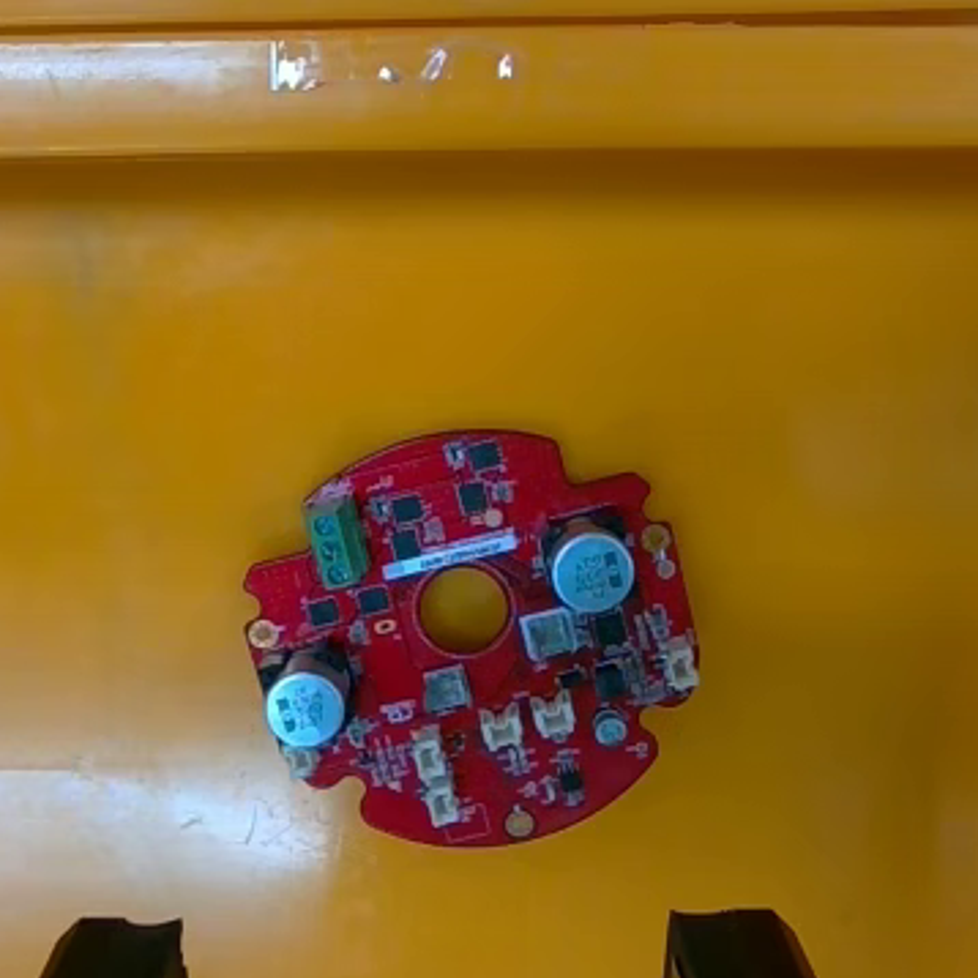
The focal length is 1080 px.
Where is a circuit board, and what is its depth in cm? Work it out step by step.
Location: (599, 616)
Opposite edges: (262, 690), (685, 588)
Apparent span = √((685 - 262)² + (690 - 588)²) = 435 px
Physical span ≈ 8.9 cm
Depth = focal length × physical span / apparent span = 1080 × 8.9 / 435 = 22.1 cm
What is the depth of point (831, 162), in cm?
20.2
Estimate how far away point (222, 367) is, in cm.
21.5
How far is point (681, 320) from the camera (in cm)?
21.3
